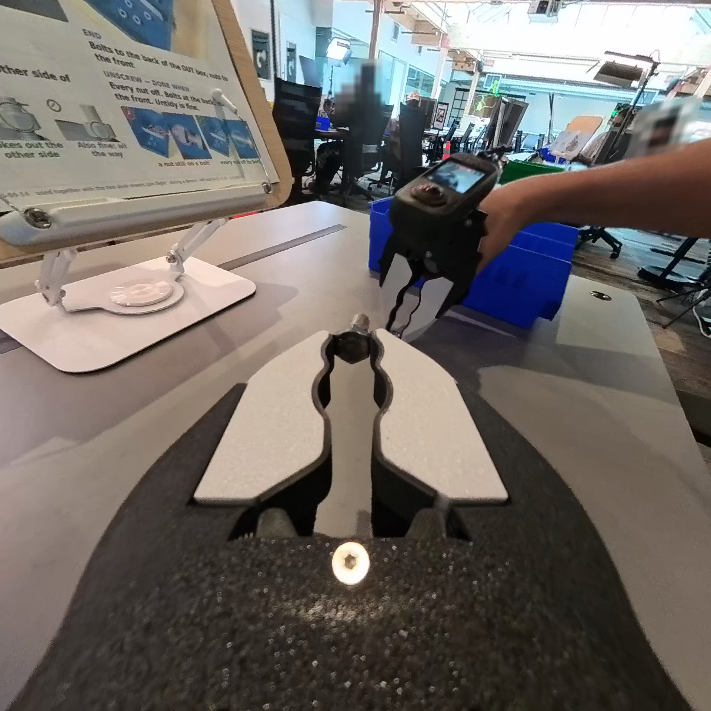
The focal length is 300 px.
camera depth of pixel (x=659, y=456) ... 0.271 metres
camera depth of pixel (x=79, y=555) ... 0.164 metres
viewer distance to pixel (x=588, y=286) ... 0.580 metres
Euclidean distance pixel (x=520, y=446) to pixel (x=588, y=286) ... 0.671 metres
larger camera distance pixel (x=438, y=484) or pixel (x=486, y=372) ... pixel (x=486, y=372)
Euclidean distance pixel (x=438, y=484) to pixel (x=659, y=456) ... 0.337 metres
